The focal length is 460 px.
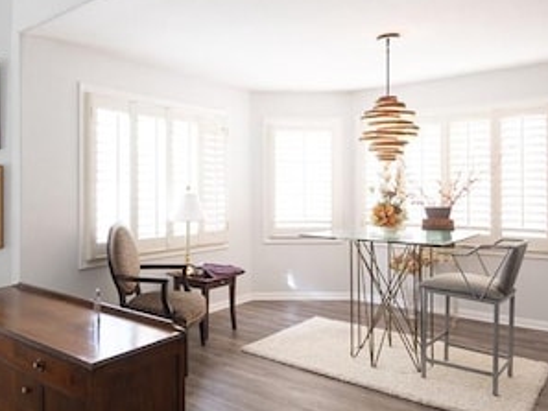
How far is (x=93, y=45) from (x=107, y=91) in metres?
0.39

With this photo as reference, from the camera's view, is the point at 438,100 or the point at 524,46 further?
the point at 438,100

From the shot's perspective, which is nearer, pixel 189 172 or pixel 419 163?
pixel 189 172

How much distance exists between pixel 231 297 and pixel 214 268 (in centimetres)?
30

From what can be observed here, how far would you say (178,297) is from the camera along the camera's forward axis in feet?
11.6

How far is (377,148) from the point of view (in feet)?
11.9

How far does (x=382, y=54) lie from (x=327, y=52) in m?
0.48

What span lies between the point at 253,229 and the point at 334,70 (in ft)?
6.35

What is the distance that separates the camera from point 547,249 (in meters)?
4.74

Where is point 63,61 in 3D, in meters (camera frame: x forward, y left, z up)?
(3.12, 1.55, 1.06)

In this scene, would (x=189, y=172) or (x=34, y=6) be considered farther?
(x=189, y=172)

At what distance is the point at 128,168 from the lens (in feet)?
12.3

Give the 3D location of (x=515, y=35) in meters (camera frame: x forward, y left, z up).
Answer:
(3.75, -1.70, 1.25)

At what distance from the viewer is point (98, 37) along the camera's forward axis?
3.08m

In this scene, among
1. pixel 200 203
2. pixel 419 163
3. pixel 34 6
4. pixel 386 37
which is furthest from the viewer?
pixel 419 163

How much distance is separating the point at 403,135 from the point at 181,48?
178cm

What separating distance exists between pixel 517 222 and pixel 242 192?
262 centimetres

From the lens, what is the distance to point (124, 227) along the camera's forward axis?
3.48m

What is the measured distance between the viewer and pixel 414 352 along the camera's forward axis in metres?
3.84

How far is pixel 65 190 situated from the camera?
3142mm

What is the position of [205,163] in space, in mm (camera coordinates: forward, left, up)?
(4638, 729, 438)

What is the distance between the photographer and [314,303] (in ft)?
17.6

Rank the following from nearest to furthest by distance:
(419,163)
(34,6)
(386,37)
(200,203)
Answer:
(34,6) → (386,37) → (200,203) → (419,163)
